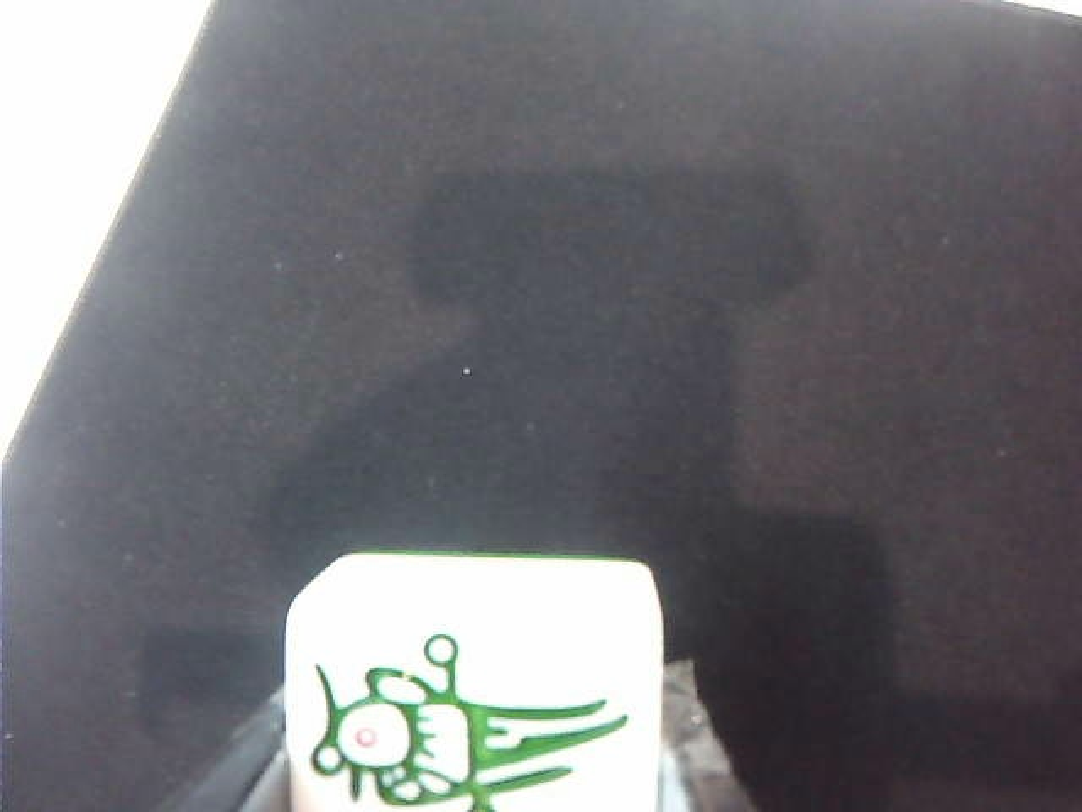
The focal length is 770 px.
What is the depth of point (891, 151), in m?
0.160
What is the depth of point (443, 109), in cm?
17.9
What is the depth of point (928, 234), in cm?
15.5
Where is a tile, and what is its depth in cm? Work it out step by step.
Position in the image: (470, 685)
Endpoints: (284, 682), (661, 682)
Span in the image = 661 - 284 = 377 px
True span: about 4.4 cm
Distance = focal length * true span / span in the image = 770 * 4.4 / 377 = 9.0 cm
